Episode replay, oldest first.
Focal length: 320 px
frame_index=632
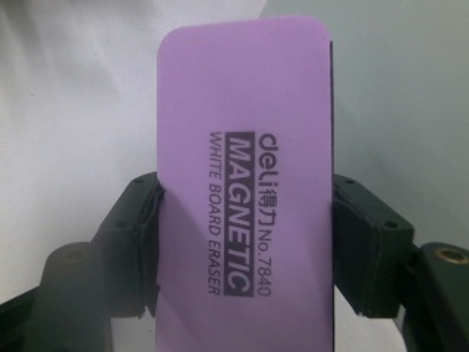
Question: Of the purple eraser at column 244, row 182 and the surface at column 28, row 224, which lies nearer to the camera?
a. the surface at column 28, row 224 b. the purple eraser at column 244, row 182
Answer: b

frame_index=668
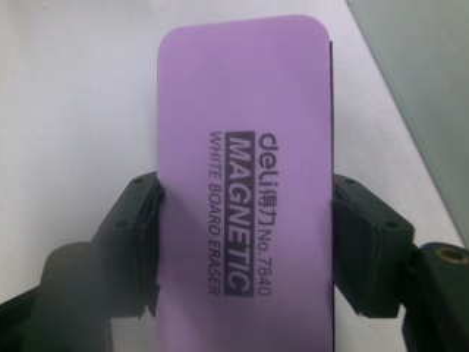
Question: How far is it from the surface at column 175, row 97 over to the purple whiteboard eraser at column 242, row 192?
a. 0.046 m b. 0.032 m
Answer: b

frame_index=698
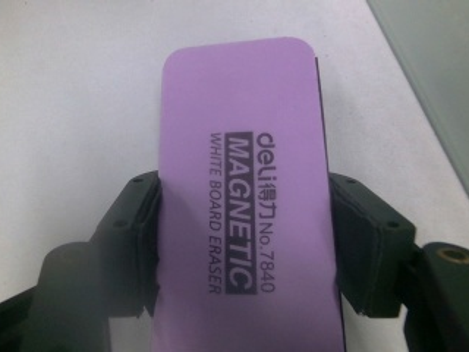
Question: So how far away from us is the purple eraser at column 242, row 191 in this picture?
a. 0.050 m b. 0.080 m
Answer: b

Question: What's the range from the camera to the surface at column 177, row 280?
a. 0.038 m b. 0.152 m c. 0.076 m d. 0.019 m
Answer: c

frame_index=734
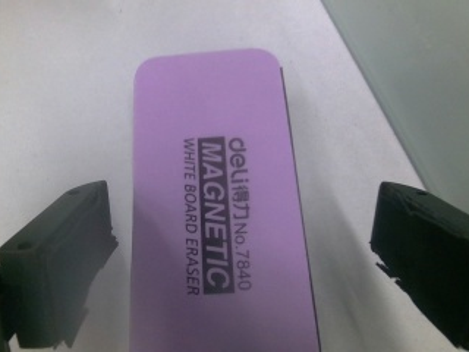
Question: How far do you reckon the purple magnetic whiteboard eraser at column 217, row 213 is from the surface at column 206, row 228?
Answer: 0.005 m

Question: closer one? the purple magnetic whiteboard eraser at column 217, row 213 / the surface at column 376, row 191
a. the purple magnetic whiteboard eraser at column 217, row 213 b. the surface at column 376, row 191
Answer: a

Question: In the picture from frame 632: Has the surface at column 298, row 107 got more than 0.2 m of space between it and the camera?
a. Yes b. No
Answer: b

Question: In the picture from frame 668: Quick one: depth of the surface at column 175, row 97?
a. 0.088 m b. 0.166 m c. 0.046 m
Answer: a

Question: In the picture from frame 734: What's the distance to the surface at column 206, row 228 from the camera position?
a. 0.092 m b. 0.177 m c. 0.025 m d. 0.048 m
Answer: a

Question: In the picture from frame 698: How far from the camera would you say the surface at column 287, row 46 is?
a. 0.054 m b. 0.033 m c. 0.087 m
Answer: c

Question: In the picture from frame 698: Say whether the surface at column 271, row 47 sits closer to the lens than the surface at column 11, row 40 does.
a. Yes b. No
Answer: a

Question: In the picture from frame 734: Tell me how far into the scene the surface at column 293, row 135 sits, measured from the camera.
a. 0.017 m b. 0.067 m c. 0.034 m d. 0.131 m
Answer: d

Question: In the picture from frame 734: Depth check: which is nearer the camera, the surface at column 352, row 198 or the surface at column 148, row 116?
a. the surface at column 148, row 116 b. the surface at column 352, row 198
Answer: a

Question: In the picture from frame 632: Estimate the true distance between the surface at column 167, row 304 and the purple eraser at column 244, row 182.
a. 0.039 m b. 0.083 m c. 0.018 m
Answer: a

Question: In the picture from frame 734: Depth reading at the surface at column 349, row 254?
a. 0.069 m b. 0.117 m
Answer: b

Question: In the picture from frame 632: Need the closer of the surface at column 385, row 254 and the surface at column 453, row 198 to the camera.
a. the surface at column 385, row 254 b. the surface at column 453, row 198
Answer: a

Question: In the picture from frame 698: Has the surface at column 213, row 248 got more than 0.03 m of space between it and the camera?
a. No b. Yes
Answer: b

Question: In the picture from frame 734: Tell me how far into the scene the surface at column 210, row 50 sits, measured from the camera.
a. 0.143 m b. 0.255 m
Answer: a

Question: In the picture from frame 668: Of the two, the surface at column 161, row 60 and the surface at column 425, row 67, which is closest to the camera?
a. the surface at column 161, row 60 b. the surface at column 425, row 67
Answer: a

